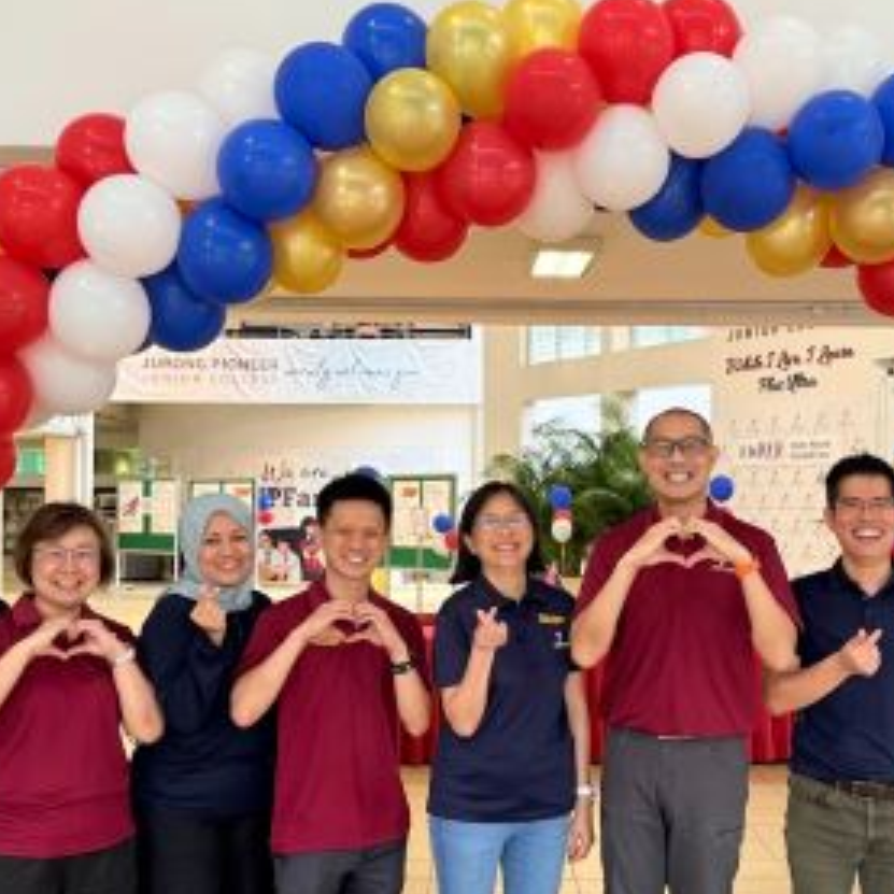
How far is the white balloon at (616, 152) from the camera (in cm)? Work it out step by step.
Edges: (621, 105), (621, 213)
Physical span: about 23.4 cm
Span in pixels = 213 - 105 = 108 px
Focal length: about 1260 px
Depth = focal length * physical span / span in pixels = 1260 * 23.4 / 108 = 273.0 cm
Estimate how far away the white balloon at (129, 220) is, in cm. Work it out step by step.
Edges: (76, 223), (182, 223)
Physical span: about 22.8 cm
Span in pixels = 182 - 76 = 106 px
Depth = focal length * physical span / span in pixels = 1260 * 22.8 / 106 = 271.0 cm
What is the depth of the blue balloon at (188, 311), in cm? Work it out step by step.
Edges: (172, 268), (172, 352)
Physical span: about 19.3 cm
Span in pixels = 352 - 268 = 84 px
Depth = focal length * physical span / span in pixels = 1260 * 19.3 / 84 = 289.5 cm
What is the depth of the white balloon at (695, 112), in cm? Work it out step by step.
Edges: (700, 51), (700, 159)
Physical span: about 23.0 cm
Span in pixels = 159 - 51 = 108 px
Depth = focal length * physical span / span in pixels = 1260 * 23.0 / 108 = 268.3 cm
